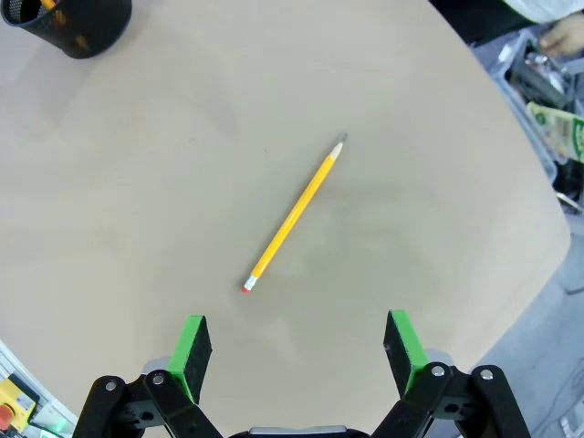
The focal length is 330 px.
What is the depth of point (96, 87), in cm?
24.1
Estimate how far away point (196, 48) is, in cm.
24.5
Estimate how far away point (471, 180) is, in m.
0.288
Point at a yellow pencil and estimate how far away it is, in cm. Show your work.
Pixel: (325, 168)
Opposite edges: (243, 292), (346, 135)
Apparent span = sqrt((346 - 243)**2 + (292 - 135)**2) = 188 px
Actual span ~ 16.0 cm
Distance from the camera = focal length * actual span / apparent span = 330 * 16.0 / 188 = 28.1 cm
